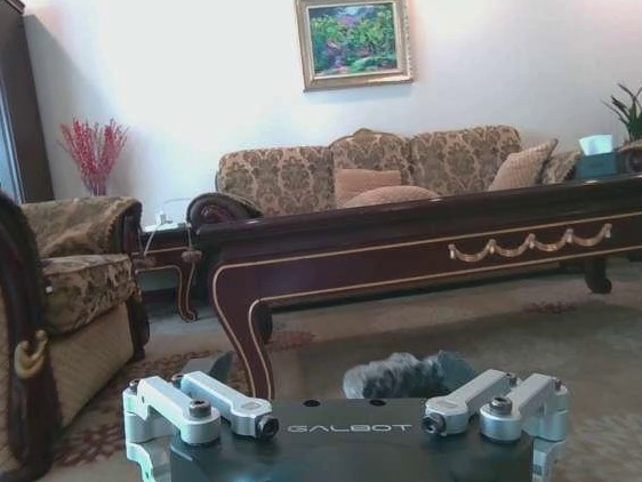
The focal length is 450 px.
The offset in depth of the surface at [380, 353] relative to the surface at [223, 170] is -1.36 meters.
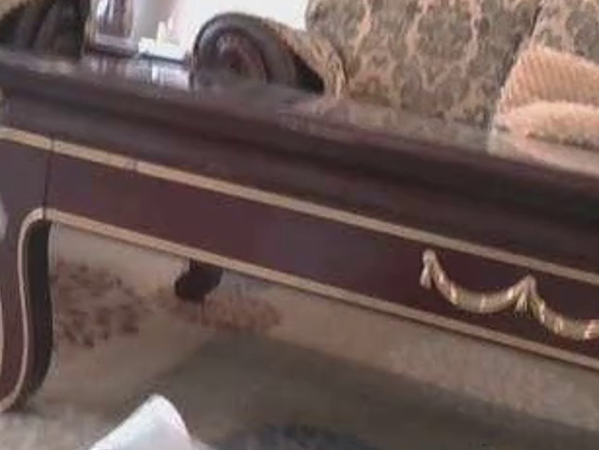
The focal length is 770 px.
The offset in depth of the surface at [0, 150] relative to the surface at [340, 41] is -1.69 meters.
